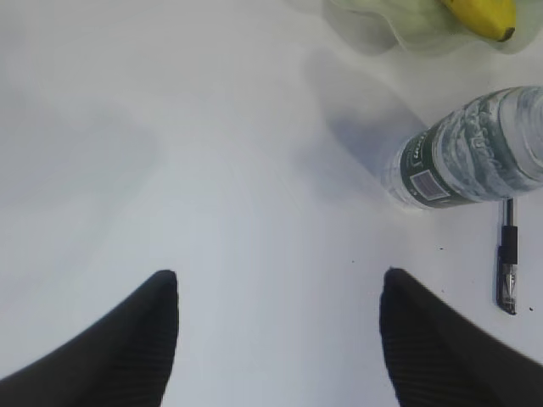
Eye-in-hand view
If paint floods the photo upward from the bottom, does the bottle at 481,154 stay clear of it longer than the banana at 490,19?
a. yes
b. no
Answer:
b.
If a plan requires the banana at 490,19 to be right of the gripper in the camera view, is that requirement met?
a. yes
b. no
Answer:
a.
